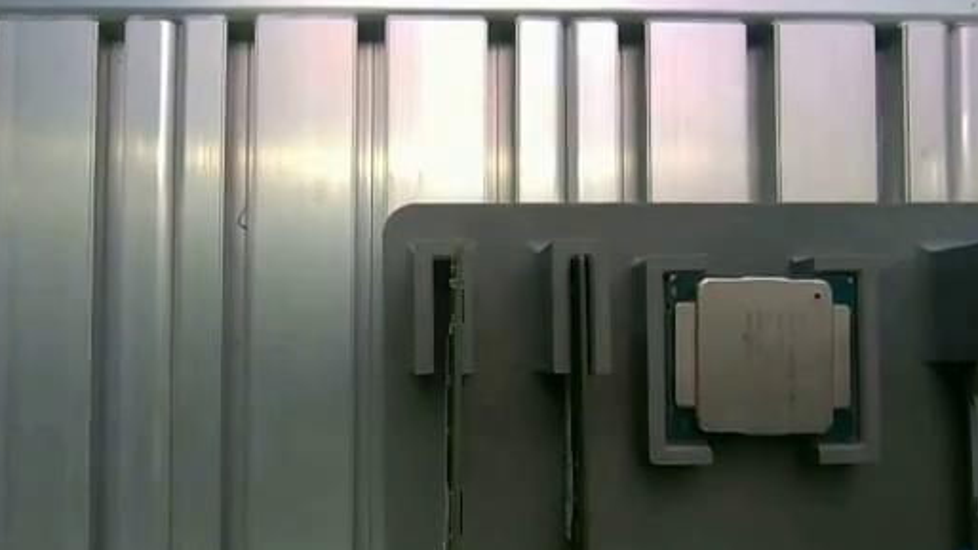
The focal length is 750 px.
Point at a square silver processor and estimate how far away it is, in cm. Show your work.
Position in the image: (758, 375)
Endpoints: (762, 278), (762, 434)
Size in the image = 434 - 278 = 156 px
Physical size: about 4.3 cm
Distance = focal length * physical size / size in the image = 750 * 4.3 / 156 = 20.7 cm
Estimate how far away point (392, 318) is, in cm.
22.0
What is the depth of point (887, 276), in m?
0.218
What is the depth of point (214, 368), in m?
0.226
